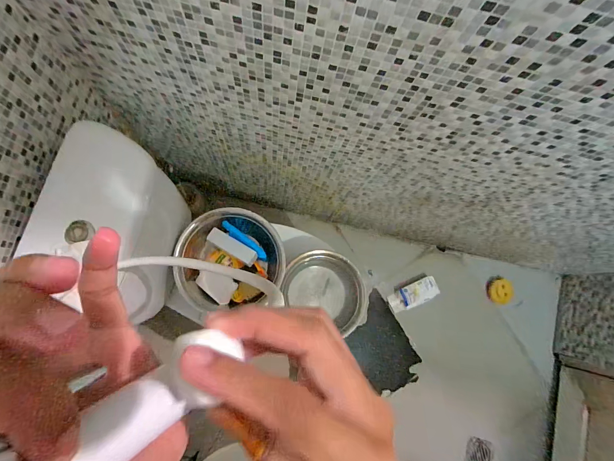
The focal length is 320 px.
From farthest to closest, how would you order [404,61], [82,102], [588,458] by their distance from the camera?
[588,458], [82,102], [404,61]

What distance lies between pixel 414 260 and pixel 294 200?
66.9 centimetres

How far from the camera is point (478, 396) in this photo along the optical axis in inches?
53.65

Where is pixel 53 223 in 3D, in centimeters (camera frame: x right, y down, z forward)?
(-43.9, -1.1, 52.9)

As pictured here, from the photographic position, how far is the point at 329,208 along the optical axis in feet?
3.875

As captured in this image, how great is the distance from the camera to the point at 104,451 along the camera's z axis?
0.349ft

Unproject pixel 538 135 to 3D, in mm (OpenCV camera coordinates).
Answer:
(375, -153, 552)

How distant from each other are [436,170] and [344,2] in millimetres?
460

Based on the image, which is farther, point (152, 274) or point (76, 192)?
point (152, 274)

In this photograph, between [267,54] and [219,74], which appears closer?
[267,54]

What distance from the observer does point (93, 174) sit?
55.3cm

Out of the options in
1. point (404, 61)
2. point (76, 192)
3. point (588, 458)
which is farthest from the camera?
point (588, 458)

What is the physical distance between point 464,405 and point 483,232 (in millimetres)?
787

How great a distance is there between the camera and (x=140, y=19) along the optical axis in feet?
1.545

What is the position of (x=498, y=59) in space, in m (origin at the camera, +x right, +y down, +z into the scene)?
(0.238, -0.212, 0.425)

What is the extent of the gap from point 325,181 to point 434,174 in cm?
30.8

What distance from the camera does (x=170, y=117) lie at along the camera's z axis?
752 mm

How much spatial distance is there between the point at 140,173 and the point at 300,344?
562mm

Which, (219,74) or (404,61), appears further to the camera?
(219,74)

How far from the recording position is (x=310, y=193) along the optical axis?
42.73 inches

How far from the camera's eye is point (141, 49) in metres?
0.541

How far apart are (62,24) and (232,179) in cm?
62.1

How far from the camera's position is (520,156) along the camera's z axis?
24.96 inches
